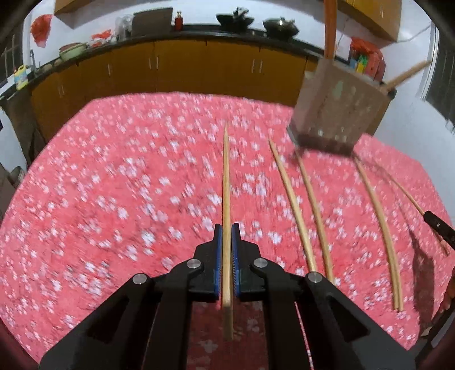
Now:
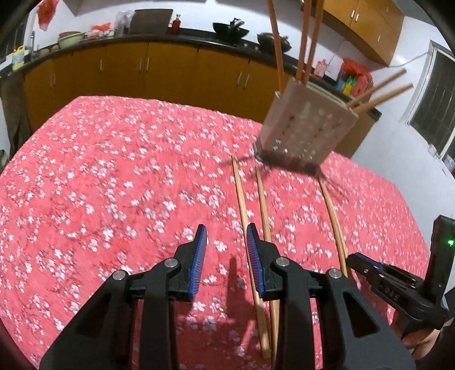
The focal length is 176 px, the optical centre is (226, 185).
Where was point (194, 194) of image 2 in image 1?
[239, 184]
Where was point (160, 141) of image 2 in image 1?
[191, 133]
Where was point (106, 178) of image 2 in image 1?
[137, 177]
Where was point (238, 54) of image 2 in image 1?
[247, 43]
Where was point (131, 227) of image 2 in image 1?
[174, 228]
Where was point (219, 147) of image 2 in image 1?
[254, 133]
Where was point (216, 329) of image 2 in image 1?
hidden
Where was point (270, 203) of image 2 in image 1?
[316, 187]
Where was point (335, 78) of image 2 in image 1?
[346, 58]
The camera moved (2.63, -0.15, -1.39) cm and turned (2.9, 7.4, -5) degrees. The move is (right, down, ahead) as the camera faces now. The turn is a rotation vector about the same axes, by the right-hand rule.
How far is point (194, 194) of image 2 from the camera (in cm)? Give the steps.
In image 1: (239, 184)
Lens distortion: small
Without the rotation = (239, 184) rotated by (-2.9, -7.4, 5) degrees = (216, 193)
Disparity in x = 216 - 194 = 22 px
Pixels from centre = 216 - 226 = -10 px
Depth = (focal length * move right - pixels from centre * move ahead) / disparity = (176 * 2.63 - (-10) * (-1.39)) / 22 = (462.88 - 13.9) / 22 = 448.98 / 22 = 20.4 cm
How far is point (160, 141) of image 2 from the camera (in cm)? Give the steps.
In image 1: (191, 133)
Lens distortion: too large to triangulate
Depth by eye ≈ 25.0 cm
